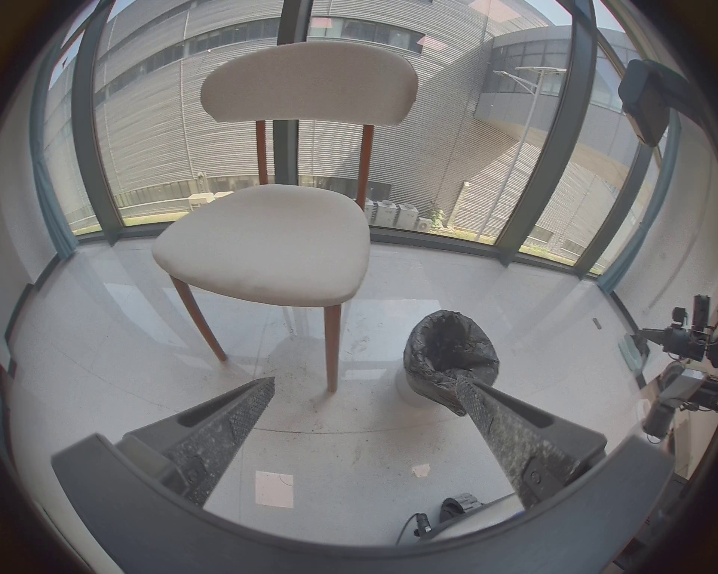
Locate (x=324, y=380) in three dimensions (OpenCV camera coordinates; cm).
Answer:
(-10.6, 28.5, 55.0)

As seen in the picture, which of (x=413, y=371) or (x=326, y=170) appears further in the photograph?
(x=326, y=170)

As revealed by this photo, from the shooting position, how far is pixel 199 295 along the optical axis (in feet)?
2.17

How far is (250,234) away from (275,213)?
0.08m

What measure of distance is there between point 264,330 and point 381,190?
889 millimetres

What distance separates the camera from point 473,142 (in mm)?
794

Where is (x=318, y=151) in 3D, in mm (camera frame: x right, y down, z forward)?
(-200, -664, 824)

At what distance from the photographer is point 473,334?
0.46 m

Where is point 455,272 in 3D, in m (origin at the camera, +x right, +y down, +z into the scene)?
(0.557, -0.085, 1.053)

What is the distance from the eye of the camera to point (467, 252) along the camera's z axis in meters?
1.22

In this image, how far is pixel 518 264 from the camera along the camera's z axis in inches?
51.81

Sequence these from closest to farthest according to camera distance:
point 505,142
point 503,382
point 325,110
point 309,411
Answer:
point 325,110 → point 309,411 → point 503,382 → point 505,142

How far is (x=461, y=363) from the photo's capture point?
0.46 meters

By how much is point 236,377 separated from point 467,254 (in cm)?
143.1

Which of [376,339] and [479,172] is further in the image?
[479,172]

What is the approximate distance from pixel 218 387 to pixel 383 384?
0.51 m

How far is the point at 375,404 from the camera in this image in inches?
20.52

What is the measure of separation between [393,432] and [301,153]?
46.99 inches

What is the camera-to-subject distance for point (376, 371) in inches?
23.52

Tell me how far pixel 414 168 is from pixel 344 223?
0.82 meters

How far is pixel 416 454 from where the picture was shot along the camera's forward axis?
428 mm

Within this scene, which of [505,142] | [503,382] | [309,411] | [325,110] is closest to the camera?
[325,110]

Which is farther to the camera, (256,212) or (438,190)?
(438,190)
